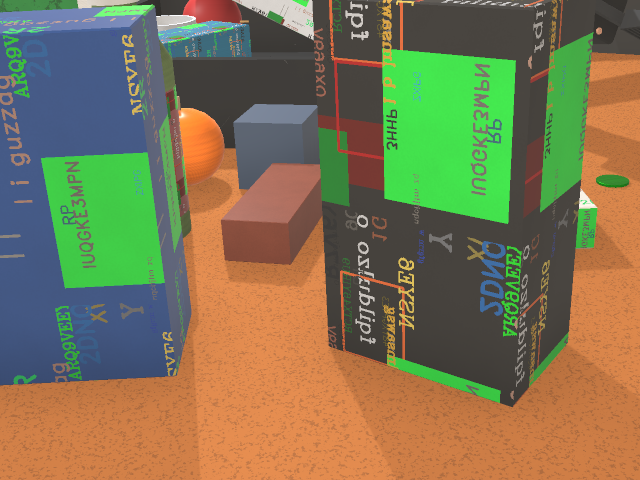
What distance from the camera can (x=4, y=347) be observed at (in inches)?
15.25

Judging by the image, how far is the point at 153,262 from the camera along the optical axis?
1.222 feet

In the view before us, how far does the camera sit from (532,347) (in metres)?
0.366

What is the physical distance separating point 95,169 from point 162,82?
6.5 centimetres

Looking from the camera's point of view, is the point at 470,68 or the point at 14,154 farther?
the point at 14,154

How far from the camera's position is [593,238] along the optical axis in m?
0.502

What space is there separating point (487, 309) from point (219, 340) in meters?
0.142

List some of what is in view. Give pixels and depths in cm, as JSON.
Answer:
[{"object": "coin", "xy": [612, 181], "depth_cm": 60.1}, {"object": "block", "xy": [274, 215], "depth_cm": 50.3}]

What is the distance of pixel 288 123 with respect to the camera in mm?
597

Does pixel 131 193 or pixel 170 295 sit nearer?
pixel 131 193

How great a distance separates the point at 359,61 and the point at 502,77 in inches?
2.46

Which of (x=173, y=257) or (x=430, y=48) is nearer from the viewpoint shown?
(x=430, y=48)

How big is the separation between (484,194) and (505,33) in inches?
2.47

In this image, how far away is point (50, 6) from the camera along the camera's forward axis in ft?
10.042

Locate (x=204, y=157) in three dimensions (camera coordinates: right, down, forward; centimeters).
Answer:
(-8.3, -5.9, 61.3)

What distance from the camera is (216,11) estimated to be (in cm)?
96.1

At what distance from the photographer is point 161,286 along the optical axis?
377mm

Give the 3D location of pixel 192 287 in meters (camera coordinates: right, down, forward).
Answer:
(-0.072, 0.027, 0.481)
